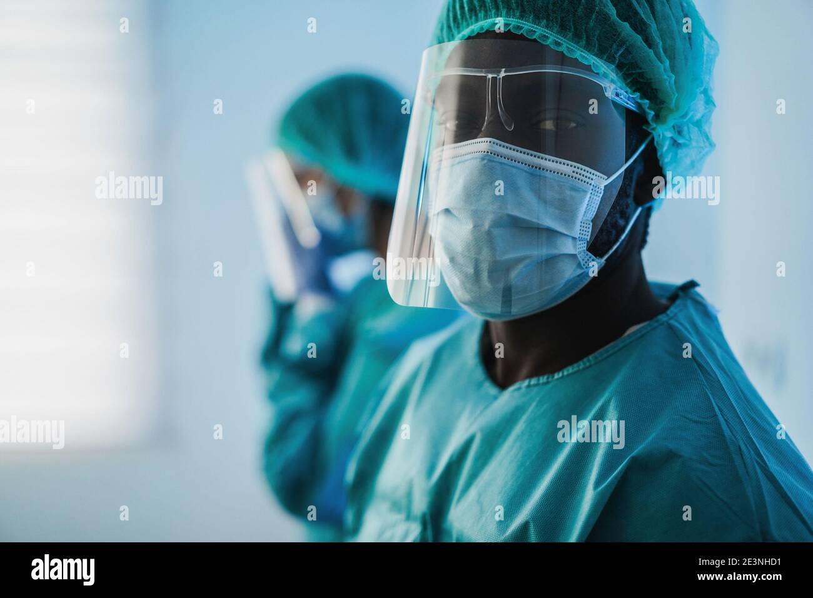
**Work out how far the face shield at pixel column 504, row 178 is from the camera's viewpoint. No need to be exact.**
Looks like 71 centimeters.

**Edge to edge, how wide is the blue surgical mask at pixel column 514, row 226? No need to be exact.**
It's about 16 centimeters across.

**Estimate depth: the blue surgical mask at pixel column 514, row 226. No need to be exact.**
I'd estimate 71 centimeters.

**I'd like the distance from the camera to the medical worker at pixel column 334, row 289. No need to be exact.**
The medical worker at pixel column 334, row 289 sits about 118 centimeters away.

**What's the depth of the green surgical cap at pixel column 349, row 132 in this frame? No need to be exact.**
The depth is 115 centimeters.

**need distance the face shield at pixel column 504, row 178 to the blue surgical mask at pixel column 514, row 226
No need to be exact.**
approx 4 centimeters

